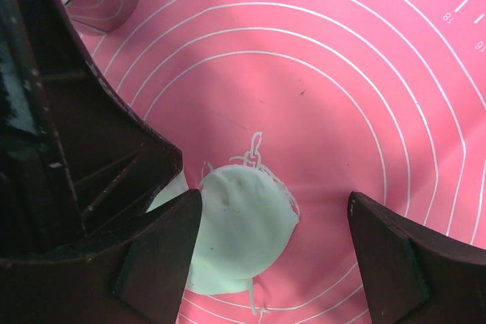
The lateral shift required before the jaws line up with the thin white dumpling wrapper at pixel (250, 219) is 0.5 in to the left.
